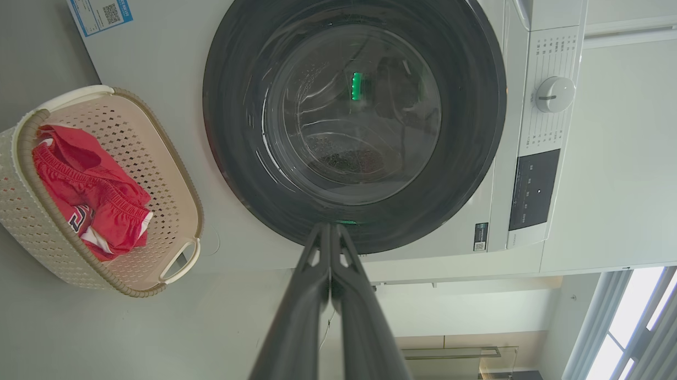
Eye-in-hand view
So how far away from us is the spot at column 141, row 39 in this picture?
Options: 16.3 centimetres | 42.8 centimetres | 10.1 centimetres | 26.4 centimetres
42.8 centimetres
So how far away from us is the spot at column 365, row 239 in this picture?
Options: 228.0 centimetres | 22.3 centimetres | 48.5 centimetres | 105.1 centimetres
48.5 centimetres
So how far away from us is the spot at column 255, row 293 in this picture?
Options: 52.2 centimetres | 107.7 centimetres
107.7 centimetres
So how far away from us is the spot at column 481, row 13 in this picture?
Options: 18.3 centimetres | 36.5 centimetres
36.5 centimetres
So how far away from us is the spot at column 249, row 328 in this picture?
Options: 143.9 centimetres | 100.1 centimetres | 206.8 centimetres | 69.6 centimetres
100.1 centimetres
So how far away from us is the spot at column 515, row 148 in this picture?
Options: 45.0 centimetres | 97.6 centimetres
45.0 centimetres
how far away is the spot at column 156, row 281 from the camera in this shot
Options: 20.8 centimetres | 39.6 centimetres
39.6 centimetres
